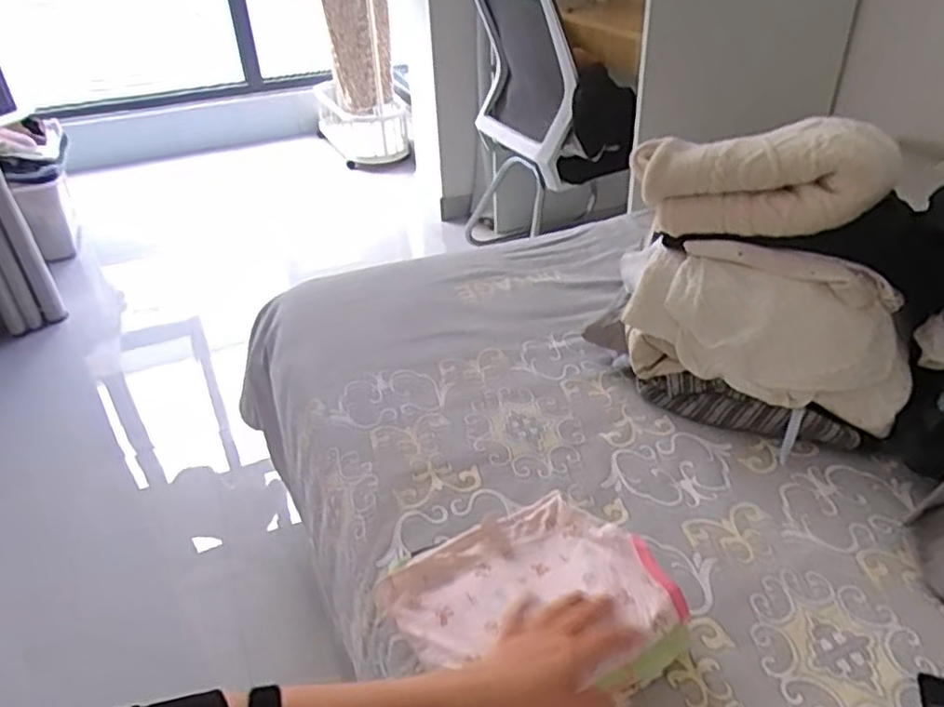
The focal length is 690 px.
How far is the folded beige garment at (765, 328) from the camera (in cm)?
87.8
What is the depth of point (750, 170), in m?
0.803
